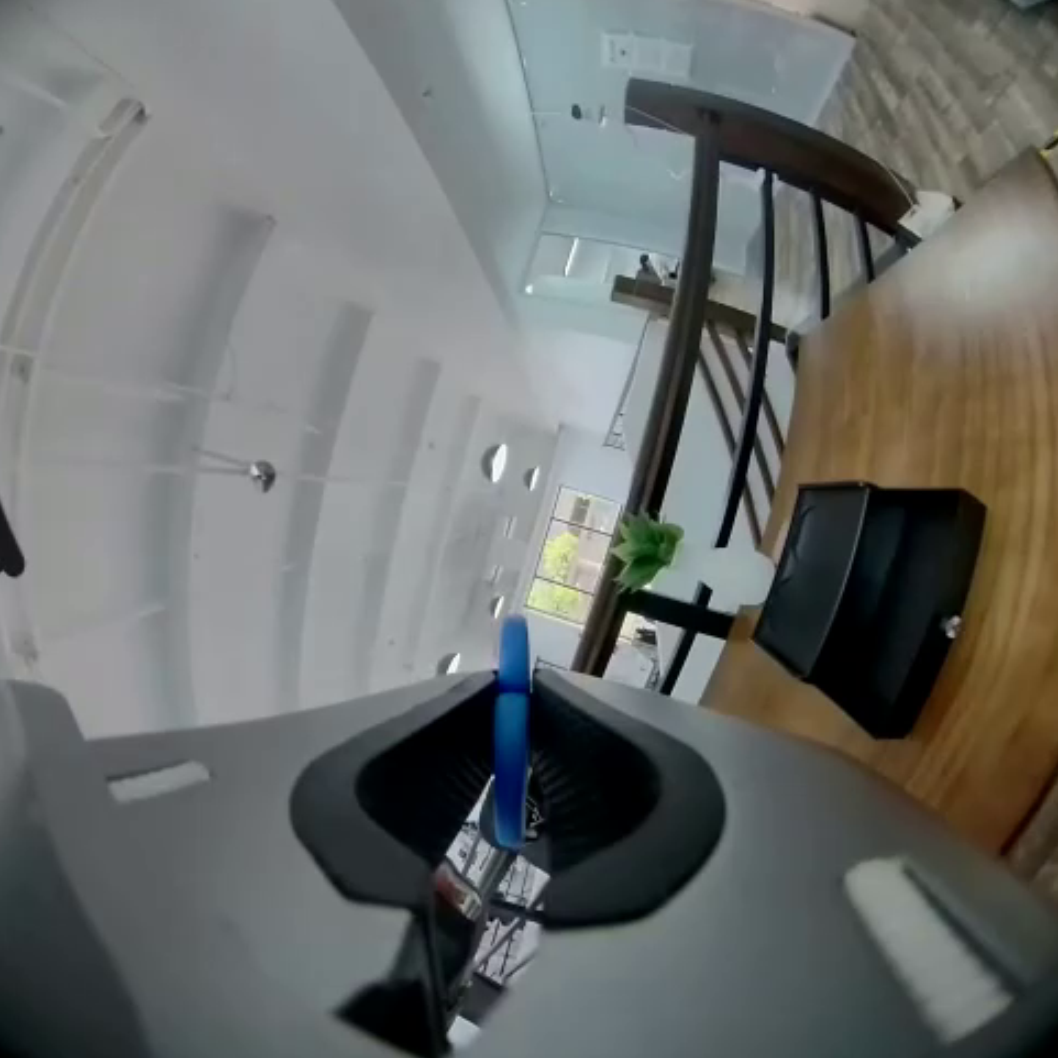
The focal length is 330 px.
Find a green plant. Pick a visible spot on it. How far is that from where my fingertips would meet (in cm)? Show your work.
Where the fingertips would meet: pixel (499, 671), depth ~ 10.7 cm
Green plant: pixel (645, 546), depth ~ 57.2 cm
Ahead = object depth - fingertip depth = 57.2 - 10.7 = 46.5 cm
Right of the fingertips ~ 23.1 cm
Down from the fingertips ~ 0.4 cm
Distance = sqrt(ahead**2 + right**2 + down**2) = sqrt(46.5**2 + 23.1**2 + 0.4**2) = 51.9 cm
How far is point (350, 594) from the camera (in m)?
4.201
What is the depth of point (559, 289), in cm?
333.4
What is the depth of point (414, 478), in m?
4.758
